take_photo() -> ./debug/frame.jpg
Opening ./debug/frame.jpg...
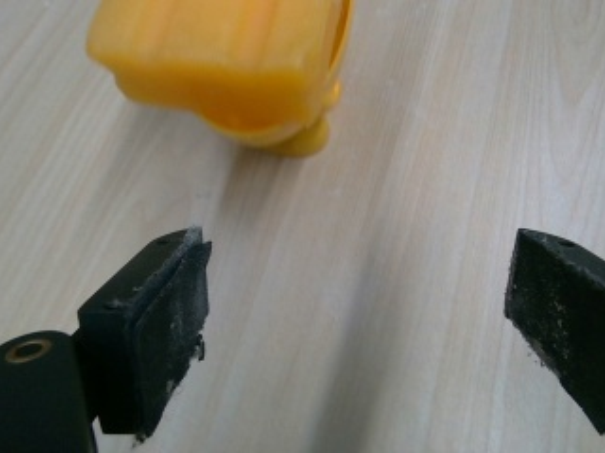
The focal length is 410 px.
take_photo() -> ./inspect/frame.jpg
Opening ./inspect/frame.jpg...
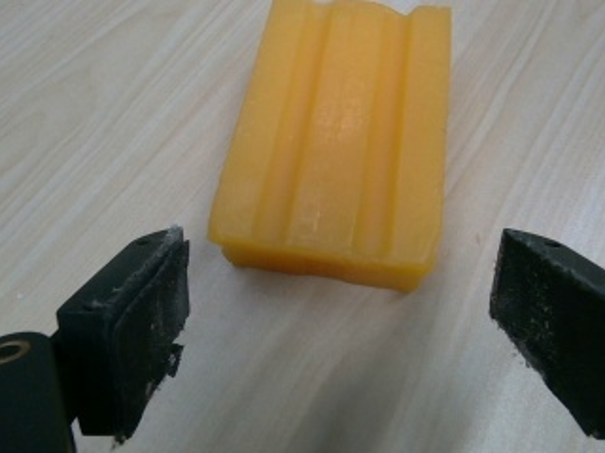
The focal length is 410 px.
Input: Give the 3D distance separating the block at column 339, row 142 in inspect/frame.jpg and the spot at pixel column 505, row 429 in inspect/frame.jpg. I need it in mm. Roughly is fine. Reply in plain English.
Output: distance from the block at column 339, row 142 in inspect/frame.jpg to the spot at pixel column 505, row 429 in inspect/frame.jpg is roughly 106 mm
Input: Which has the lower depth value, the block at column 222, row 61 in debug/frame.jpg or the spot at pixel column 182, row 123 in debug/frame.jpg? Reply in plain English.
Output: Of the block at column 222, row 61 in debug/frame.jpg and the spot at pixel column 182, row 123 in debug/frame.jpg, the camera is closer to the block at column 222, row 61 in debug/frame.jpg.
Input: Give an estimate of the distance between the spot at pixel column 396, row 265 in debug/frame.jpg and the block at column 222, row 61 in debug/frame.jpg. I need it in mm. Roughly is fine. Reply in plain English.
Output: The 3D distance between the spot at pixel column 396, row 265 in debug/frame.jpg and the block at column 222, row 61 in debug/frame.jpg comes to 109 mm.
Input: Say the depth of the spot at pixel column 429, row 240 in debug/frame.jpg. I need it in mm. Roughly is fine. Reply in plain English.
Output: From the lens, the spot at pixel column 429, row 240 in debug/frame.jpg is about 181 mm away.
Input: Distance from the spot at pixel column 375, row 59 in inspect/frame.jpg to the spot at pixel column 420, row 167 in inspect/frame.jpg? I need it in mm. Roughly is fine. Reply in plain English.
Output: The distance of the spot at pixel column 420, row 167 in inspect/frame.jpg from the spot at pixel column 375, row 59 in inspect/frame.jpg is about 46 mm.
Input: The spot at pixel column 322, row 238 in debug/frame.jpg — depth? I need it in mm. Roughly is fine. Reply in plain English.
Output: Measured from the camera, the spot at pixel column 322, row 238 in debug/frame.jpg is 186 mm away.
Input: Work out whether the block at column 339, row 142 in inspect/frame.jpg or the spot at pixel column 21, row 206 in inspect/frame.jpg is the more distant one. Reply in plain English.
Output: Between the block at column 339, row 142 in inspect/frame.jpg and the spot at pixel column 21, row 206 in inspect/frame.jpg, the one lying at greater depth is the spot at pixel column 21, row 206 in inspect/frame.jpg.
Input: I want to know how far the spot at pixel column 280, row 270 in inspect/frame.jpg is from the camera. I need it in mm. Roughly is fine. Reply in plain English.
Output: The range from the camera to the spot at pixel column 280, row 270 in inspect/frame.jpg is 149 mm.
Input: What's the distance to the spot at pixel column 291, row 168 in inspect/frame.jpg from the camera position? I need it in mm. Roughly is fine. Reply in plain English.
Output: The estimated depth of the spot at pixel column 291, row 168 in inspect/frame.jpg from the camera is 133 mm.
